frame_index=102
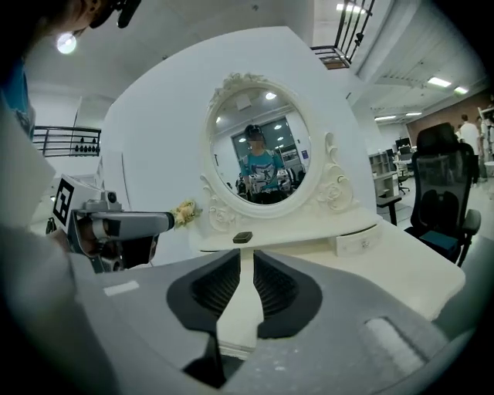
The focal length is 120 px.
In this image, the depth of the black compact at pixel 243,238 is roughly 42.5 centimeters.
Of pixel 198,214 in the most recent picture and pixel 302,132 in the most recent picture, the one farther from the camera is pixel 198,214 in the most recent picture.
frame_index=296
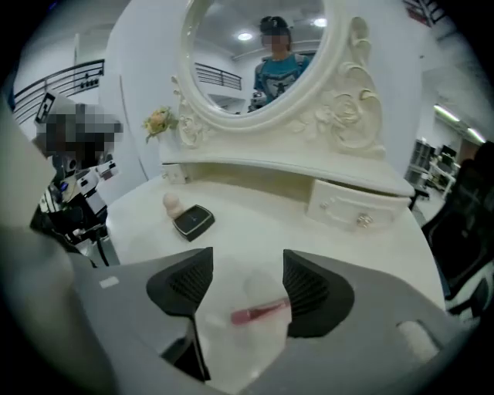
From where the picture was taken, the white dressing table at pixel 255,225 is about 20.4 centimeters away.
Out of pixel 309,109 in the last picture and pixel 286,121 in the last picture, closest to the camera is pixel 309,109 in the last picture.
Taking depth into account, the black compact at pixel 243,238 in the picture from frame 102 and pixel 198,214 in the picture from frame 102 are 34.4 centimeters apart.
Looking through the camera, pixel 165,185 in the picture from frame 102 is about 71.0 centimeters away.
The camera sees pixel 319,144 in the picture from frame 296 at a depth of 23.5 centimeters.
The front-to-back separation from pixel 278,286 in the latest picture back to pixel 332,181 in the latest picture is 3.8 centimeters.
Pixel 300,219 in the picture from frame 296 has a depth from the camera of 19.9 centimeters.
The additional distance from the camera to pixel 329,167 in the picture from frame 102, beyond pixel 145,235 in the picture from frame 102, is 27.1 centimeters.
